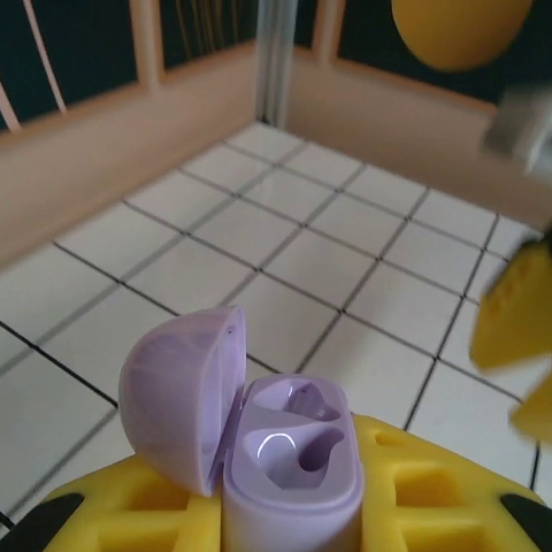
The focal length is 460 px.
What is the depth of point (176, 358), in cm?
6.7
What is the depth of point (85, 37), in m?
0.454
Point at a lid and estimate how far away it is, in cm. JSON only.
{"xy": [183, 376], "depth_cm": 6.5}
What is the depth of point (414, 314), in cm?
46.5
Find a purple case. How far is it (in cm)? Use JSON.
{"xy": [280, 442], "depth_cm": 7.4}
